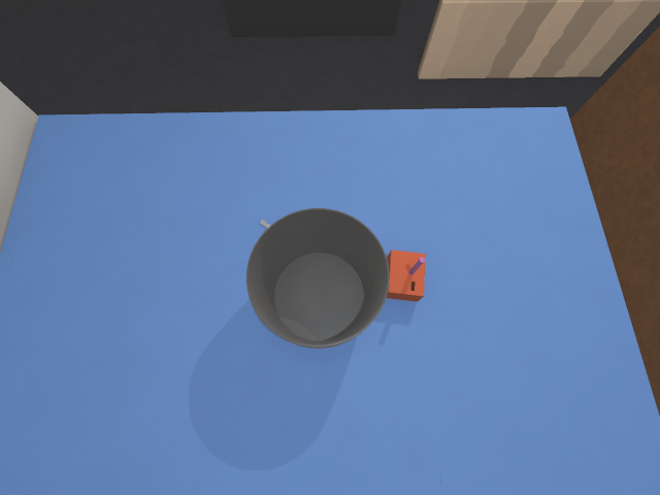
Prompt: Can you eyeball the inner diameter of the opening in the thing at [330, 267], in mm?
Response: 165 millimetres.

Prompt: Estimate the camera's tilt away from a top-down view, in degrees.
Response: 19 deg.

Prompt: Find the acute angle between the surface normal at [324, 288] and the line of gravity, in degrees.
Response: 0 deg.

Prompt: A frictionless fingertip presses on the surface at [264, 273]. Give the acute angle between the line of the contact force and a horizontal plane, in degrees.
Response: 8 deg.

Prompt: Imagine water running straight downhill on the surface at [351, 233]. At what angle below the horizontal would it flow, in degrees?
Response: 86 deg.

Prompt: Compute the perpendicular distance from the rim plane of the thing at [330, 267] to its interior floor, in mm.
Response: 125 millimetres.

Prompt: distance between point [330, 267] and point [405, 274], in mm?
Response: 115 millimetres.

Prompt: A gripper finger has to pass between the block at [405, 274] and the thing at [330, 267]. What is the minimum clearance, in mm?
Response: 21 millimetres.

